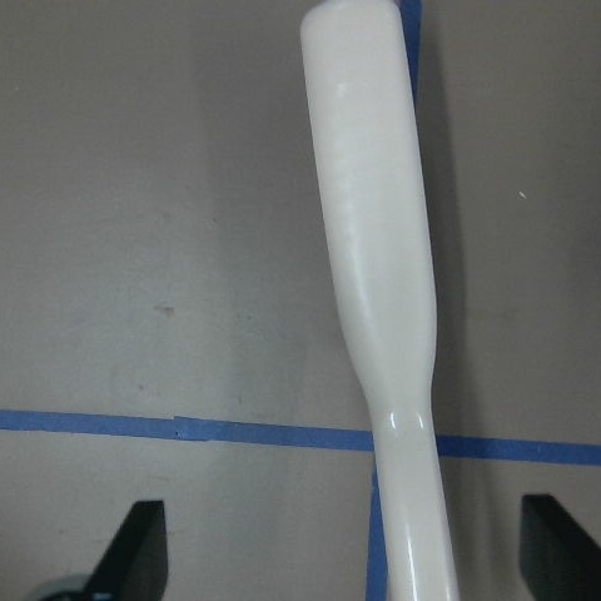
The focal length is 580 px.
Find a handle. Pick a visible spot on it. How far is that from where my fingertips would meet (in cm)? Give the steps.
Where the fingertips would meet: pixel (341, 511), depth ~ 16.0 cm
Handle: pixel (377, 251), depth ~ 21.1 cm
Forward = object depth - fingertip depth = 21.1 - 16.0 = 5.1 cm
Right of the fingertips ~ 1.7 cm
Down from the fingertips ~ -7.6 cm
Distance = sqrt(forward**2 + right**2 + down**2) = sqrt(5.1**2 + 1.7**2 + (-7.6)**2) = 9.3 cm
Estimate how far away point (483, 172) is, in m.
0.265
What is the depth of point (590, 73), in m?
0.258
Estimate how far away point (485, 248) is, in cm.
26.7
